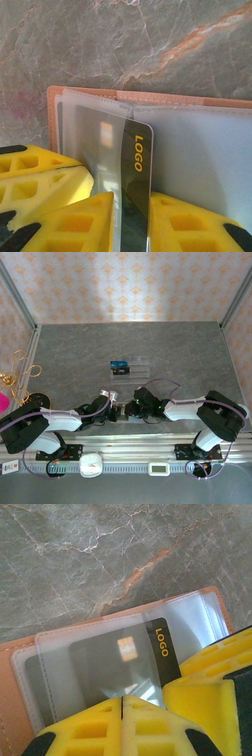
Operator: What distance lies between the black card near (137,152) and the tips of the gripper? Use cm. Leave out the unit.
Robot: 2.5
